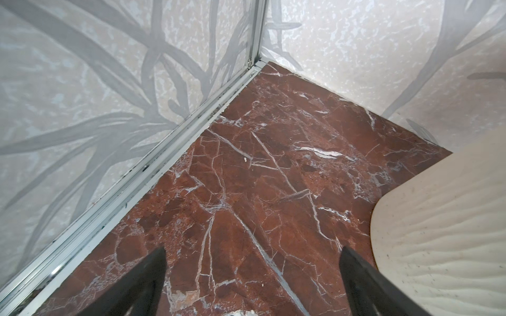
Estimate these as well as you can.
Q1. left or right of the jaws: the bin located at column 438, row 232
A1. Right

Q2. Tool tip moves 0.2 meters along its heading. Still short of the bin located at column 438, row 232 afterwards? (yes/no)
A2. No

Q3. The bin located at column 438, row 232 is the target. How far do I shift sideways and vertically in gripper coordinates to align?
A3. 0.198 meters to the right, 0.062 meters down

